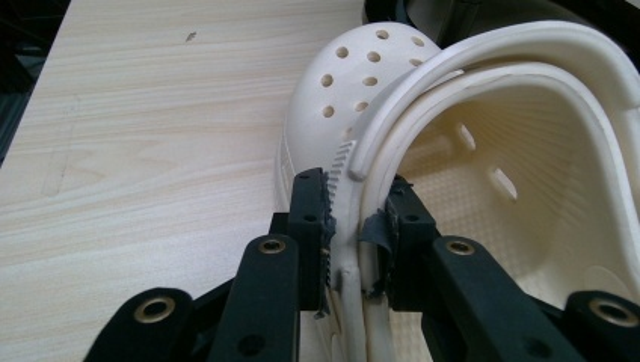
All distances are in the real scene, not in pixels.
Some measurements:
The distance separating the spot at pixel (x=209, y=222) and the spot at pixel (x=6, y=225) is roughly 10.6 cm.
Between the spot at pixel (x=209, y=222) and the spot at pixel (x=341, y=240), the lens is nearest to the spot at pixel (x=341, y=240).
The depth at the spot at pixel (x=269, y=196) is 19.1 cm.
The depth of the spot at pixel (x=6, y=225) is 17.4 cm.
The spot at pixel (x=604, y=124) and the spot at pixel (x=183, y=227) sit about 18.3 cm from each other.
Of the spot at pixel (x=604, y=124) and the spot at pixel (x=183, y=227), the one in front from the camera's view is the spot at pixel (x=604, y=124).
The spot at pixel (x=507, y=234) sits 16.5 cm from the camera.
